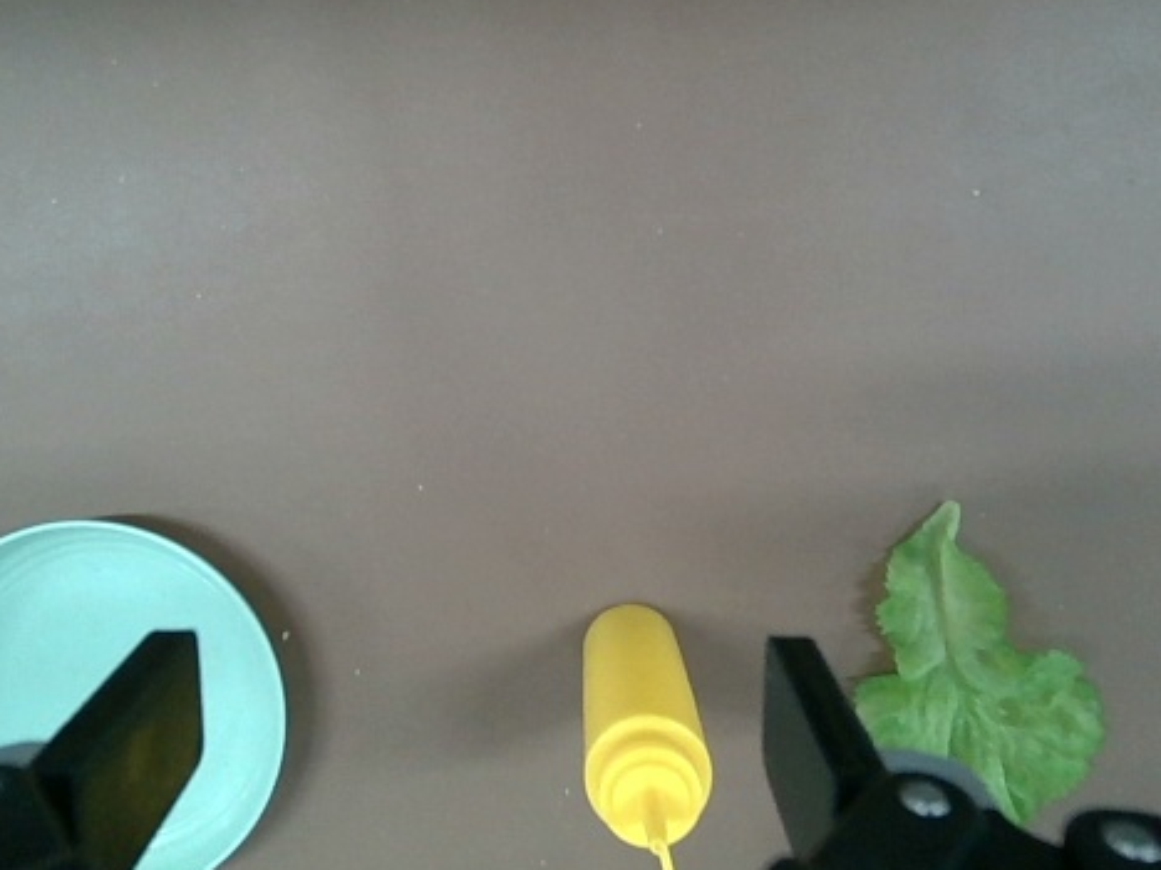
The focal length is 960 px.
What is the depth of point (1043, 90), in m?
0.476
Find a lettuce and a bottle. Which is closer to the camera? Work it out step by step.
Lettuce: at (976, 665), depth: about 47.5 cm
Bottle: at (643, 722), depth: about 35.9 cm
Compare the depths: 35.9 < 47.5
Answer: bottle
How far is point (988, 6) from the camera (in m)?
0.476
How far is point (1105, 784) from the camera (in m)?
0.490
